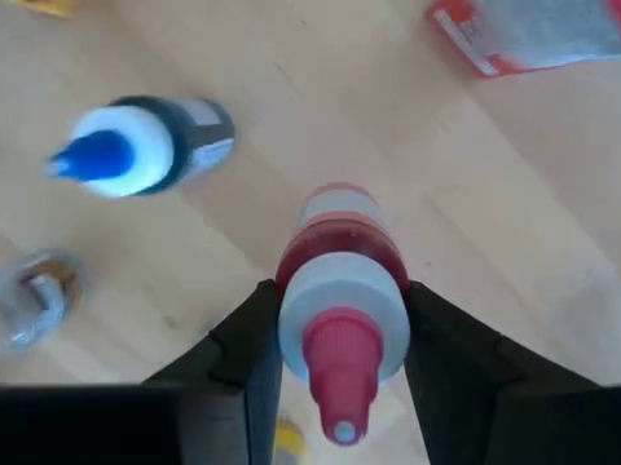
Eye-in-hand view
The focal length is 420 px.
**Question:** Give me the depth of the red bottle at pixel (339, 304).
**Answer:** Close to 80mm.

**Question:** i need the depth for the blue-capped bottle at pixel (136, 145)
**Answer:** I'd say 124mm.

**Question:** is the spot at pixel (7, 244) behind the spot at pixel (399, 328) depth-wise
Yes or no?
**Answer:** Yes

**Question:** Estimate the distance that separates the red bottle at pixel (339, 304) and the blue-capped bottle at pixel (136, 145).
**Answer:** Around 83mm, point to point.

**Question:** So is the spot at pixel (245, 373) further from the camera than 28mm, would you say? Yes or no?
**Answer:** Yes

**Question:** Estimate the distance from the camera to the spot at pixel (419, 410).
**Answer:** Somewhere near 90mm.

